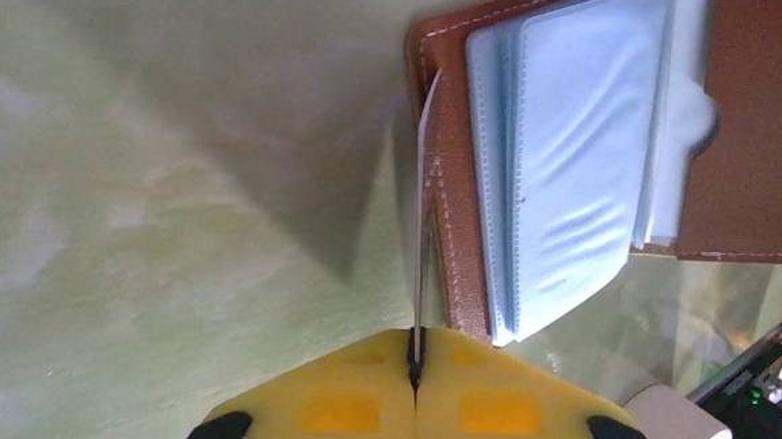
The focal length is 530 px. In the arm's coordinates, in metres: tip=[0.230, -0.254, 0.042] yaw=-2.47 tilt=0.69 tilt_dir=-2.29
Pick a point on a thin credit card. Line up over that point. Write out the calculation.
Thin credit card: pixel (420, 228)
Where the gripper would land: (328, 250)
Offset right in the image ≈ 0.022 m
Offset up in the image ≈ 0.000 m
Image right, in the arm's axes = (cos(yaw), sin(yaw)) = (cos(-2.47), sin(-2.47)) = (-0.783, -0.622)
Image up, in the arm's axes = (-sin(yaw), cos(yaw)) = (0.622, -0.783)
Move = offset right × image right + offset up × image up = 0.022 × (-0.783, -0.622) + 0.000 × (0.622, -0.783) = (-0.017, -0.014) m
Target = tip + move = (0.230, -0.254) + (-0.017, -0.014) = (0.213, -0.268) m
Length of the move = √((-0.017)² + (-0.014)²) = 0.022 m
Lined up already (within 0.02 m)? 0.022 ≥ 0.02, so no
